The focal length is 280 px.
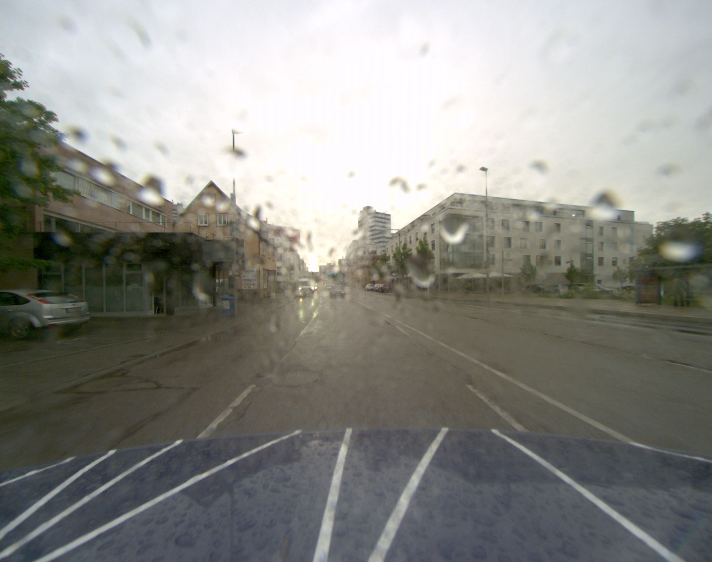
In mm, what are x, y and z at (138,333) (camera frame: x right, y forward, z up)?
(-8047, 10247, -1953)

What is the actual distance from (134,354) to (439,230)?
47212mm

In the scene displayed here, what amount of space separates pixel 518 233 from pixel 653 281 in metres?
32.9

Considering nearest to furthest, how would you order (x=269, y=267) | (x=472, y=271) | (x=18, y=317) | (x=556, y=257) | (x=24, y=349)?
(x=24, y=349), (x=18, y=317), (x=269, y=267), (x=472, y=271), (x=556, y=257)

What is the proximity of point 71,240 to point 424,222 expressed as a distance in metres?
52.6

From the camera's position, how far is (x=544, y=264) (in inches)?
2038

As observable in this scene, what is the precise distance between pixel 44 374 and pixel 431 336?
9474 millimetres

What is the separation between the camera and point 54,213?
14.8 metres

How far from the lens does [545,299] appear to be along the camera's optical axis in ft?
98.5

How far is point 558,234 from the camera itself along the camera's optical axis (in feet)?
174

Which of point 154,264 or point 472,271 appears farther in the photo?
point 472,271

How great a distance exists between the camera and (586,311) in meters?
13.9

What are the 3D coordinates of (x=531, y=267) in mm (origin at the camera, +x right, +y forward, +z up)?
(27001, 44290, 1963)

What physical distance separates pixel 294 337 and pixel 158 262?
10.2 meters

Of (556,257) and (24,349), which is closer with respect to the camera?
(24,349)

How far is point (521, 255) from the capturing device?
4986cm

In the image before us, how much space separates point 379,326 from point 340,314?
431cm

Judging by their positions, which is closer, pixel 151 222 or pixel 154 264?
pixel 154 264

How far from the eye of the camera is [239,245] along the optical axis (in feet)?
49.8

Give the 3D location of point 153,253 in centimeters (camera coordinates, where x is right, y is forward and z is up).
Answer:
(-1031, 1418, 140)

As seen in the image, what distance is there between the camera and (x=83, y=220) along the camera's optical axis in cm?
1663

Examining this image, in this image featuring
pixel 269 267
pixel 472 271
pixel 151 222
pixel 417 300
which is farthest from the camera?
pixel 472 271

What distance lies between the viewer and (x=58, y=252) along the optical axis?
13.8m
